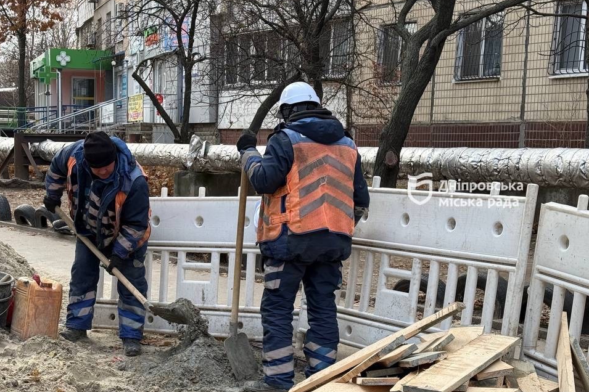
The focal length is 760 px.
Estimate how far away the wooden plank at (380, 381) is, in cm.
359.4
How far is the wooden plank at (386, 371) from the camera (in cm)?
370.1
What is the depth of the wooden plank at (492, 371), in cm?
355.1
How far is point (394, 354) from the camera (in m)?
3.674
